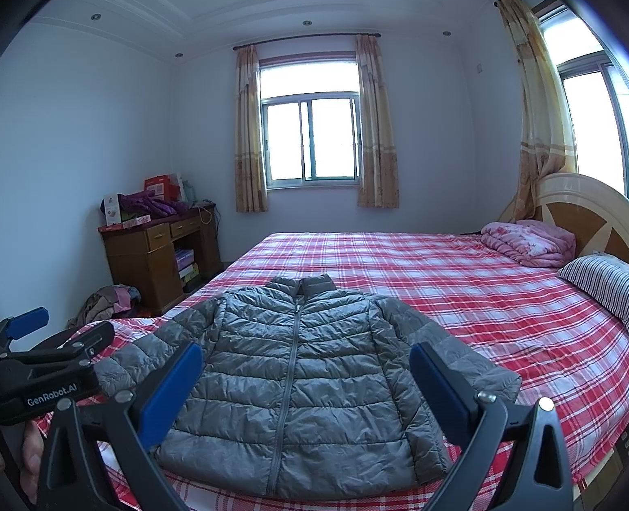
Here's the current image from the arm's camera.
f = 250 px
**Question:** Which one is closer to the lens, pixel (247, 92) or the grey puffer jacket at (295, 381), in this image?
**Answer:** The grey puffer jacket at (295, 381).

**Question:** How far is pixel (490, 239) from where the picture was taken in cm?
**Answer:** About 127.5 cm.

**Question:** what's the real distance the grey puffer jacket at (295, 381) to pixel (316, 471)
Give it in cm.
**Answer:** About 18.5 cm.

**Question:** How far back from the lens is pixel (328, 482) in cm?
**Answer:** About 21.6 cm.

**Question:** Find the distance between pixel (355, 226) and the camera. Give it in cm.
**Answer:** About 249.7 cm.

**Question:** Out of pixel (103, 256) and pixel (211, 328), which one is the farther away?
**Answer:** Pixel (103, 256).

**Question:** Estimate the camera's range to pixel (316, 471). Give it in cm.
**Answer:** About 23.4 cm.

**Question:** how far apart pixel (247, 92) and pixel (211, 328)
Give it in cm.
**Answer:** About 253.2 cm.

